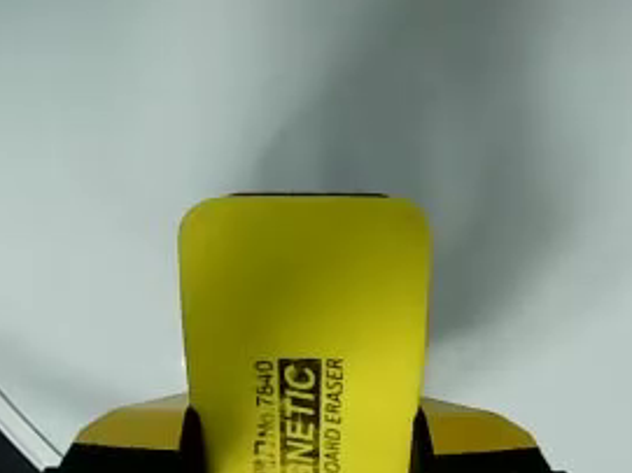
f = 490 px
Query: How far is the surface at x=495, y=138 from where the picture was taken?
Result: 14.2 cm
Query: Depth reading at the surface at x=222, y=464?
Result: 9.2 cm
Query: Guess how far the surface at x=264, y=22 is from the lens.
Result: 14.0 cm
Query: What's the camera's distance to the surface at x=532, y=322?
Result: 15.0 cm
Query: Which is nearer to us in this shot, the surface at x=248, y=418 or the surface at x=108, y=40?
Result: The surface at x=248, y=418
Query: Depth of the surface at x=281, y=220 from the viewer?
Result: 8.7 cm
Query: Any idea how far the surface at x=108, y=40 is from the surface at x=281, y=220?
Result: 10.4 cm
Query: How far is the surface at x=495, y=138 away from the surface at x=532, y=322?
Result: 6.2 cm
